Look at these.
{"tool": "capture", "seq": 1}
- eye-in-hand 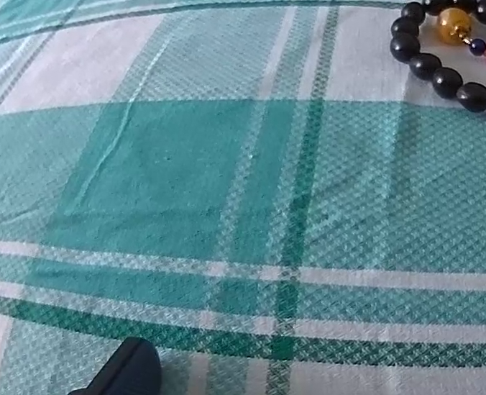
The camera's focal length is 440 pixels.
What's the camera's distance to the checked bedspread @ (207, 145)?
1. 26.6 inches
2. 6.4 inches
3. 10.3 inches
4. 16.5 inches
2.
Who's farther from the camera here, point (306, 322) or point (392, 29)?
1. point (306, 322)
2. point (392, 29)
2.
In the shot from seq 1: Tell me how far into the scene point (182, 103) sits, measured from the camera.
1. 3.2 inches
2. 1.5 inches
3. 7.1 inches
3.
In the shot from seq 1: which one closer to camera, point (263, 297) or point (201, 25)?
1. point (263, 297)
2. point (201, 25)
1.
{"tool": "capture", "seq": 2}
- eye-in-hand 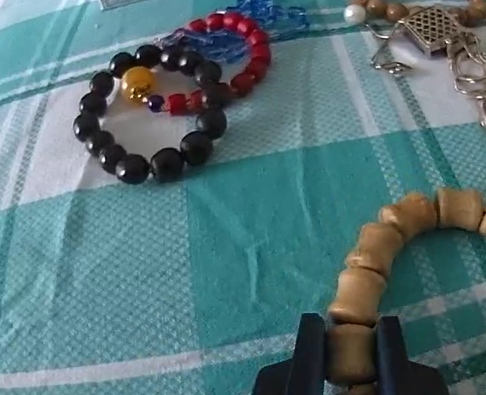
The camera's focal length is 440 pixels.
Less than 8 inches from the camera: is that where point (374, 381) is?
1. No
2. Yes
2.
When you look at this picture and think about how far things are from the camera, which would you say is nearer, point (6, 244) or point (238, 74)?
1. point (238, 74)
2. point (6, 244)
2.
